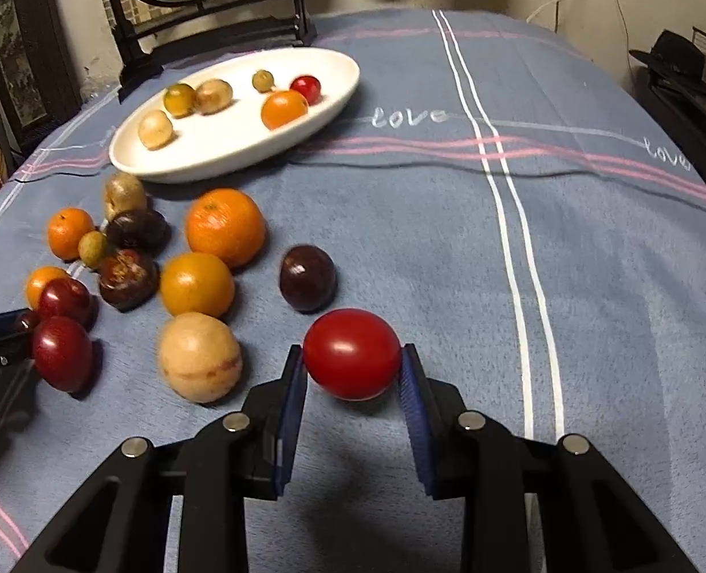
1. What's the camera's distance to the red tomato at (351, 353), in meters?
Looks like 0.107m.
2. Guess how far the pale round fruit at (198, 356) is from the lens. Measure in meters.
It's roughly 0.126m from the lens.
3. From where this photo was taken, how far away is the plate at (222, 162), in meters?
0.219m from the camera.
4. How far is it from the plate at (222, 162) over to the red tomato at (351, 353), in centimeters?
roughly 17.8cm
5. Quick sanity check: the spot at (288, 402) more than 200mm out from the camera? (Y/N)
N
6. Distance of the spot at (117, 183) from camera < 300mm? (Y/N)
Y
